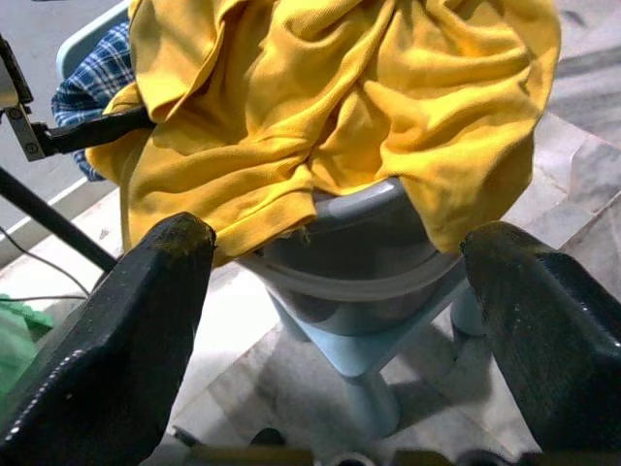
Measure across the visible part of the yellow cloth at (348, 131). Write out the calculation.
Actual size ≈ 24.2 cm
Edges: (136, 131), (531, 131)
Apparent size = 531 − 136 = 395 px
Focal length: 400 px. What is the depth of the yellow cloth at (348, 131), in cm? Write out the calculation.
Distance from the camera = focal length × actual size ÷ apparent size = 400 × 24.2 ÷ 395 = 24.5 cm
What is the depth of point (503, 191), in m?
0.232
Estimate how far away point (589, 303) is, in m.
0.064
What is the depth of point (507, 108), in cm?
23.2
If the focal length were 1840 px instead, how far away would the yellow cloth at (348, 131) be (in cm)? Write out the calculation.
Distance from the camera = focal length × actual size ÷ apparent size = 1840 × 24.2 ÷ 395 = 112.7 cm
